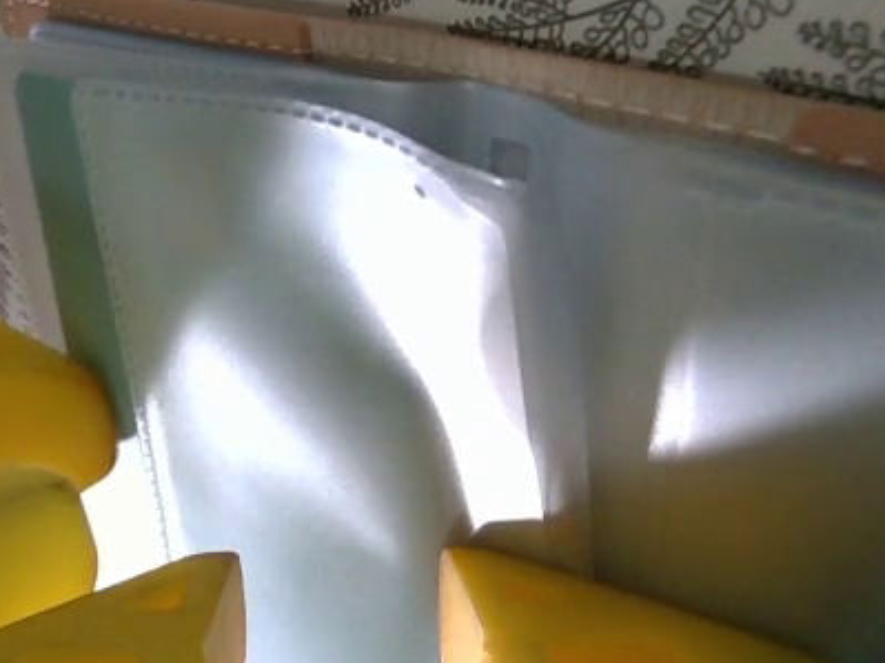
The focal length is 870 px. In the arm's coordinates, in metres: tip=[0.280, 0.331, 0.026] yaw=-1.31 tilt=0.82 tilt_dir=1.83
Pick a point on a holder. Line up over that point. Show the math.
Holder: at (551, 85)
Where the gripper would land: (408, 544)
Gap right in the picture ≈ 0.012 m
Gap up in the picture ≈ 0.055 m
Picture right, in the arm's axes = (cos(yaw), sin(yaw)) = (cos(-1.31), sin(-1.31)) = (0.258, -0.966)
Picture up, in the arm's axes = (-sin(yaw), cos(yaw)) = (0.966, 0.258)
Move = gap right × picture right + gap up × picture up = 0.012 × (0.258, -0.966) + 0.055 × (0.966, 0.258) = (0.056, 0.003) m
New position = tip + move = (0.280, 0.331) + (0.056, 0.003) = (0.336, 0.334) m
Length of the move = √(0.056² + 0.003²) = 0.056 m
Already lined up (within 0.02 m)? 0.056 ≥ 0.02, so no
